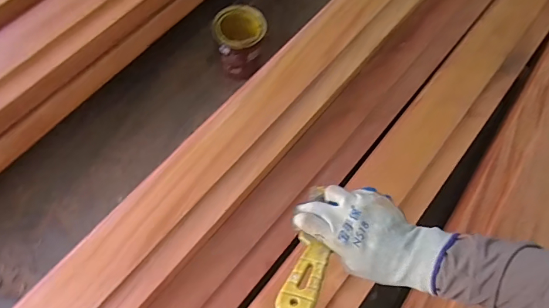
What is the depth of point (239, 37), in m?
0.784
